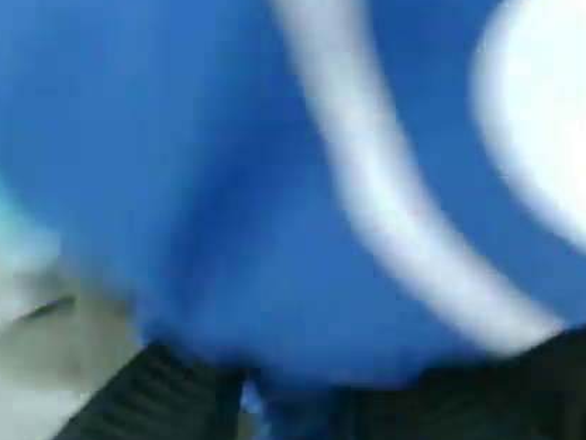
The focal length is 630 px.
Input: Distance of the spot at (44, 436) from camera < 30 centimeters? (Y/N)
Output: Y
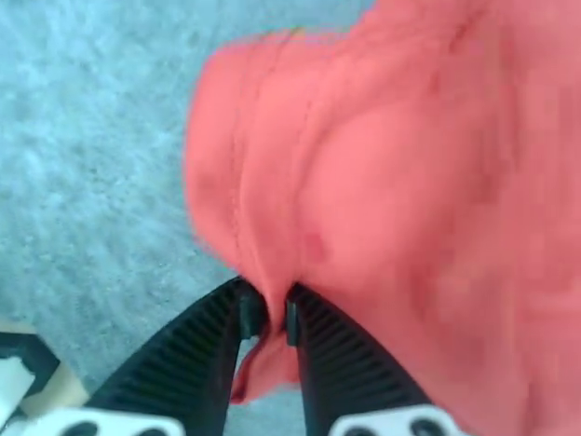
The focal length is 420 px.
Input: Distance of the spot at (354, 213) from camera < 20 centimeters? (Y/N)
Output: Y
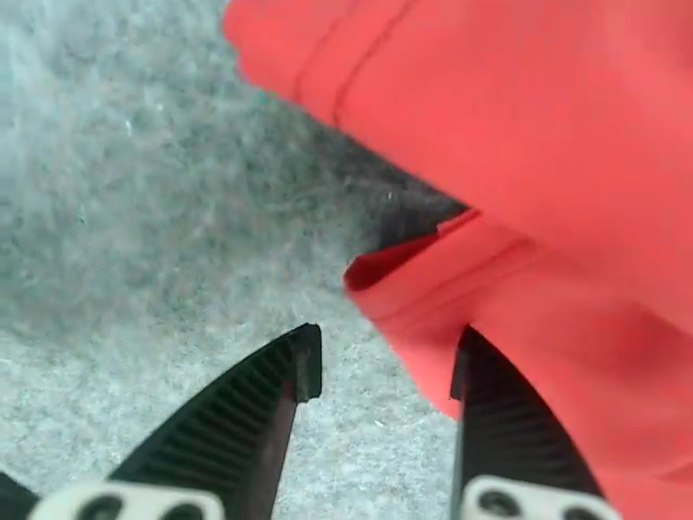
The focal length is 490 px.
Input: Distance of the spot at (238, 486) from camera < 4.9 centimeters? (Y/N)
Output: N
